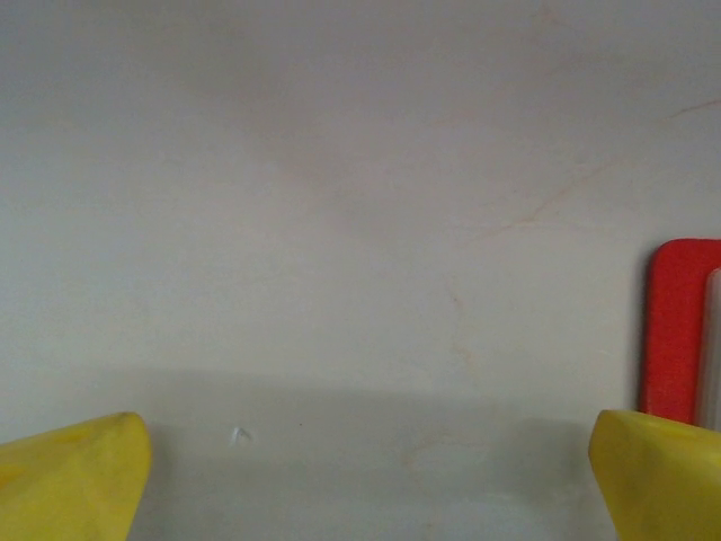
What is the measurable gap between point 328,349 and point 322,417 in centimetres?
1.7

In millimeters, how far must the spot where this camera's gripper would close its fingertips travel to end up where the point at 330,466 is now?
20

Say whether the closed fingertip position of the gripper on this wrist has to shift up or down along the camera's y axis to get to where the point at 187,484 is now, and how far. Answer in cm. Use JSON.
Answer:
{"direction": "down", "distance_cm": 1.8}

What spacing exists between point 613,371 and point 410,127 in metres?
0.075

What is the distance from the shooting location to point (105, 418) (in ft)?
0.285

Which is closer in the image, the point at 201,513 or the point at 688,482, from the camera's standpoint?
the point at 688,482

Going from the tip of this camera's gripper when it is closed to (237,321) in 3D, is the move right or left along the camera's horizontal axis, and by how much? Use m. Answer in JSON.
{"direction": "left", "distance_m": 0.031}

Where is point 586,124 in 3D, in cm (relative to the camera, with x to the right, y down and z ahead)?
(5.2, -3.3, 10.1)

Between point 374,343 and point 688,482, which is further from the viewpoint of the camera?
point 374,343

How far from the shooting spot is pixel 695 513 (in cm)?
6.6

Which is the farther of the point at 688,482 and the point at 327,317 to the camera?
the point at 327,317

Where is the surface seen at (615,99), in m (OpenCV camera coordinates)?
(0.058, -0.039, 0.101)

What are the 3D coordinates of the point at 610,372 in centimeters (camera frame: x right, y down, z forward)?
(5.9, 2.4, 10.4)

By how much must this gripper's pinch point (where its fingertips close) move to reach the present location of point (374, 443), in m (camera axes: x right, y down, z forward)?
(0.002, 0.007, 0.013)

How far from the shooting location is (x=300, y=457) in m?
0.107

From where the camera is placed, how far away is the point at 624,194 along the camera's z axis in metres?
0.102

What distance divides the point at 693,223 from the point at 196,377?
0.122 meters

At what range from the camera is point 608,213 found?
4.02 inches

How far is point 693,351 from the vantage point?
0.328 ft

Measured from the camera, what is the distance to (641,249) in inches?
4.03

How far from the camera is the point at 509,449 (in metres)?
0.106

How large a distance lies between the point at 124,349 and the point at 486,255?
8.9cm

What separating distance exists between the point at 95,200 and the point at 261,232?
0.041 metres

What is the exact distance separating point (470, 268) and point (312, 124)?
0.050m

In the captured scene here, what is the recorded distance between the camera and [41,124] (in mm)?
103
